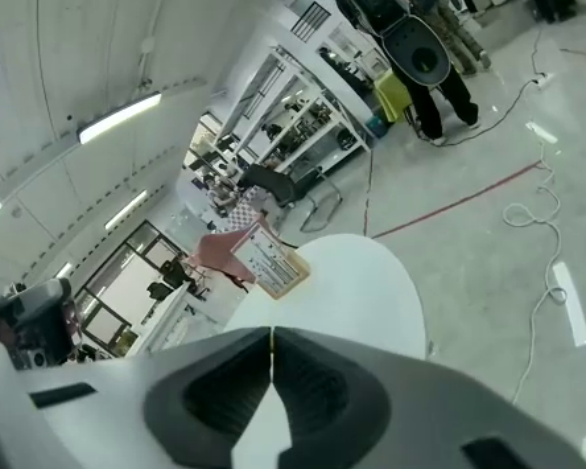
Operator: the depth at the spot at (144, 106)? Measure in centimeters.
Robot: 171.9 cm.
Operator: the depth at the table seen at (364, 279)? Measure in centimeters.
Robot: 27.4 cm.
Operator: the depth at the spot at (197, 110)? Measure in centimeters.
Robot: 344.7 cm.
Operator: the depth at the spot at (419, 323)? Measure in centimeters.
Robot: 17.5 cm.
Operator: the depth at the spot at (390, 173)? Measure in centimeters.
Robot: 169.1 cm.
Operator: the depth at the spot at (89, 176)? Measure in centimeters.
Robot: 203.2 cm.
